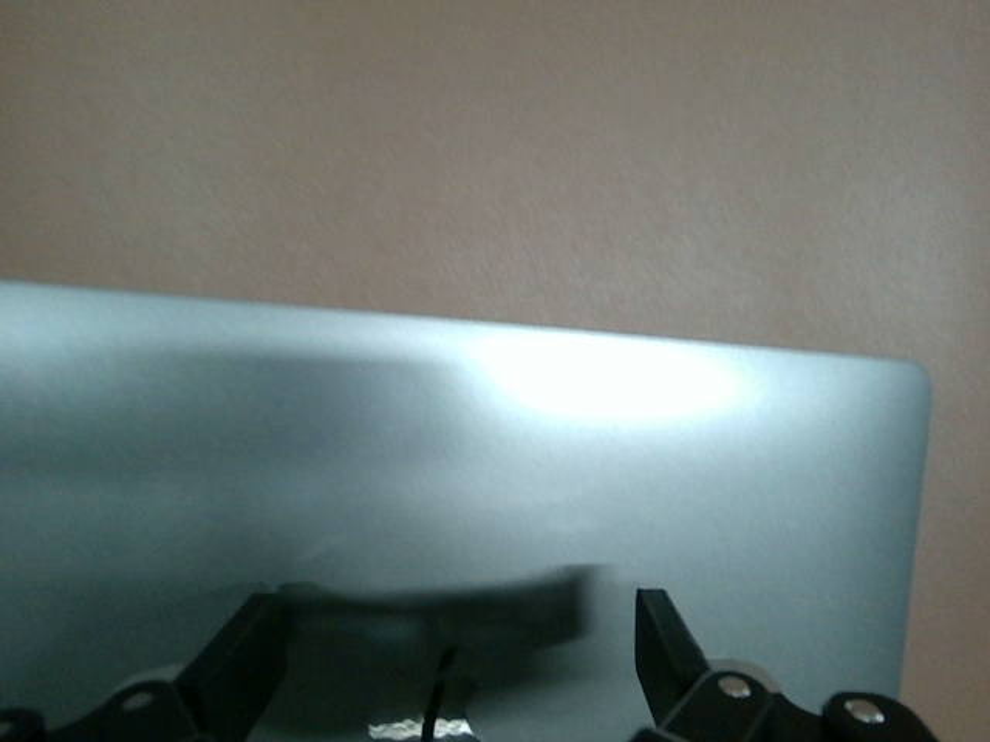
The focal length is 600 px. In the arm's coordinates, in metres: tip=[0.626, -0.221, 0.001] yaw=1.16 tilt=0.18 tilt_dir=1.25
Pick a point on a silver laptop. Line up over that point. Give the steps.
Silver laptop: at (204, 452)
Where the gripper would land: (461, 602)
Gap right in the picture ≈ -0.063 m
Gap up in the picture ≈ 0.045 m
Picture right, in the arm's axes = (cos(yaw), sin(yaw)) = (cos(1.16), sin(1.16)) = (0.399, 0.917)
Picture up, in the arm's axes = (-sin(yaw), cos(yaw)) = (-0.917, 0.399)
Move = gap right * picture right + gap up * picture up = -0.063 * (0.399, 0.917) + 0.045 * (-0.917, 0.399) = (-0.066, -0.040) m
New position = tip + move = (0.626, -0.221) + (-0.066, -0.040) = (0.560, -0.261) m
Distance to move = sqrt((-0.066)^2 + (-0.040)^2) = 0.077 m
Lined up already (within 0.02 m)? 0.077 >= 0.02, so no
